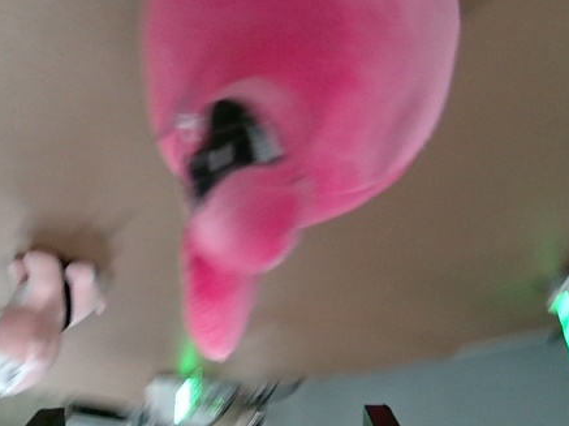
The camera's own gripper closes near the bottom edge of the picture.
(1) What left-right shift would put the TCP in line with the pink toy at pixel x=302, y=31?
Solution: 1.1 inches to the right.
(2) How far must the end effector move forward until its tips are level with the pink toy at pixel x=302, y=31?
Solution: 0.6 inches.
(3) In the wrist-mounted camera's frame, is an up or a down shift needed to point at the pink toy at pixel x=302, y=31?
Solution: Up.
